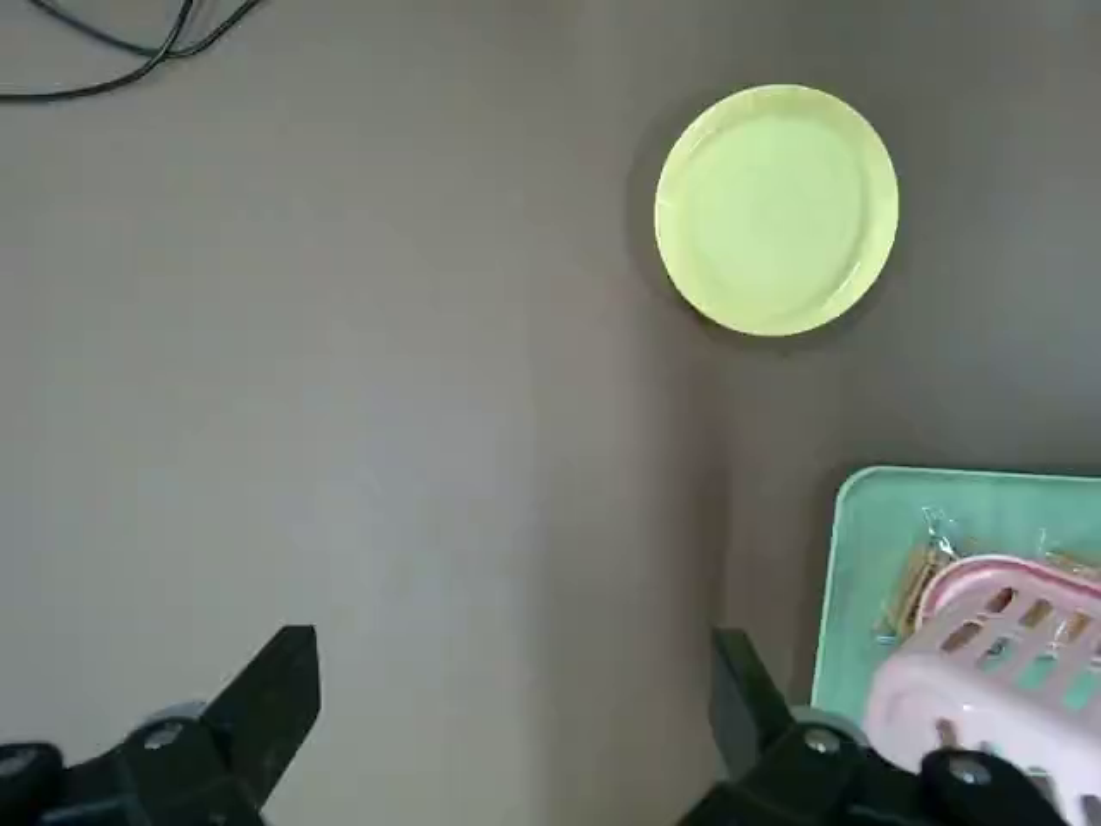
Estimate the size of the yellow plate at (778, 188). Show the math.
Physical span ≈ 18.5 cm
Opposite edges: (776, 86), (776, 334)
Span in the image = 334 - 86 = 248 px
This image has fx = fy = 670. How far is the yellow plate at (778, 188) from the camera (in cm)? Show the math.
Depth = focal length × physical span / span in the image = 670 × 18.5 / 248 = 50.0 cm
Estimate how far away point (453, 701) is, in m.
0.58
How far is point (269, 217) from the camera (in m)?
0.53
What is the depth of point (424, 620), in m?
0.57
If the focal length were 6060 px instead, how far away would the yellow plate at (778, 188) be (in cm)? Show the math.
Depth = focal length × physical span / span in the image = 6060 × 18.5 / 248 = 452.1 cm
